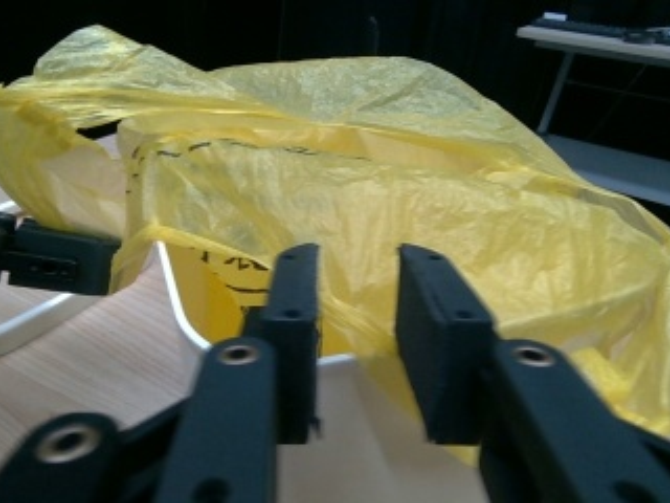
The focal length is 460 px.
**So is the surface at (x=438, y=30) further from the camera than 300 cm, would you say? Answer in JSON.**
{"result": false}

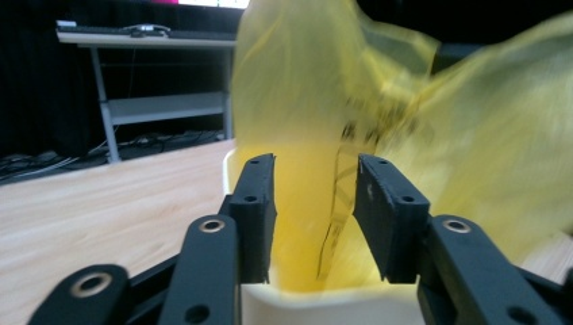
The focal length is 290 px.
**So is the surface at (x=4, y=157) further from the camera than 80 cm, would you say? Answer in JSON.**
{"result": true}

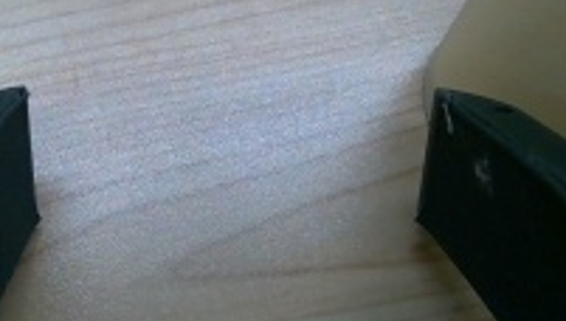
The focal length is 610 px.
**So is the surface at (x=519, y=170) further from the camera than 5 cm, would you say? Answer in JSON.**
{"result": true}

